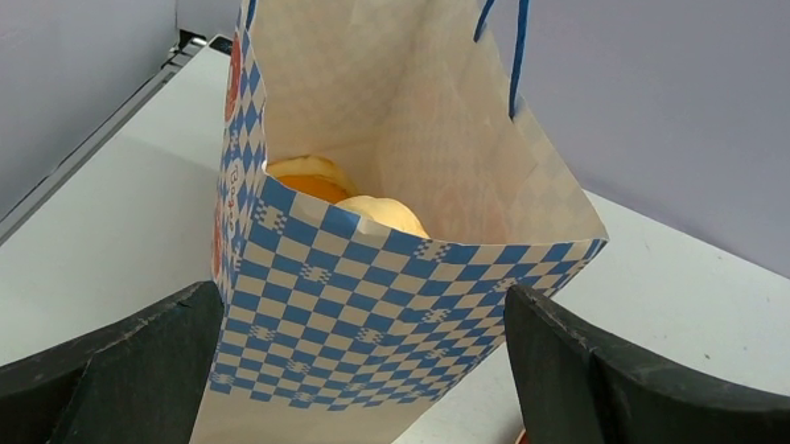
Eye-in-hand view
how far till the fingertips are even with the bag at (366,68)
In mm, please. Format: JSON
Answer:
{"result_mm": 298}
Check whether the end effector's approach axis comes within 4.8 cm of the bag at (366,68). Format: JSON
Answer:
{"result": false}
